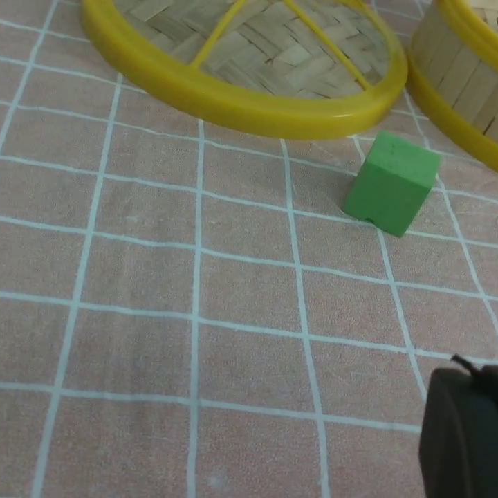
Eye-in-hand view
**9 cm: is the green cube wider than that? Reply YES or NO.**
NO.

